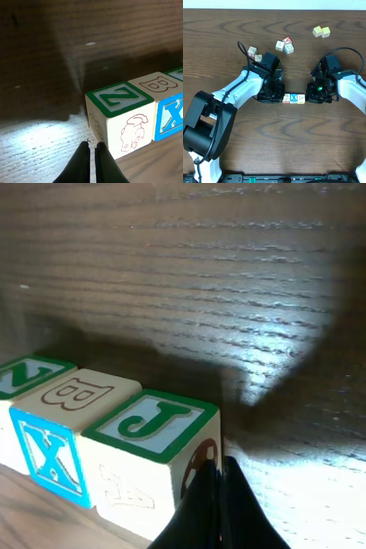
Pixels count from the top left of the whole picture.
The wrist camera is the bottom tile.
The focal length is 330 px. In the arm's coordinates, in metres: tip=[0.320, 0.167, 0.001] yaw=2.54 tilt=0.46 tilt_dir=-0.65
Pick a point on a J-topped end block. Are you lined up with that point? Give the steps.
J-topped end block: at (144, 449)
Spot straight below the gripper: (231, 457)
Error right in the image ≈ -0.013 m
Error up in the image ≈ 0.015 m
Image right, in the arm's axes = (cos(yaw), sin(yaw)) = (cos(2.54), sin(2.54)) = (-0.824, 0.566)
Image up, in the arm's axes = (-sin(yaw), cos(yaw)) = (-0.566, -0.824)
Move = error right · image right + error up · image up = -0.013 · (-0.824, 0.566) + 0.015 · (-0.566, -0.824) = (0.002, -0.020) m
Goal = tip + move = (0.320, 0.167) + (0.002, -0.020) = (0.322, 0.147) m
Distance to move = √(0.002² + (-0.020)²) = 0.02010 m
Lined up (within 0.02 m)? 0.02010 ≥ 0.02, so no
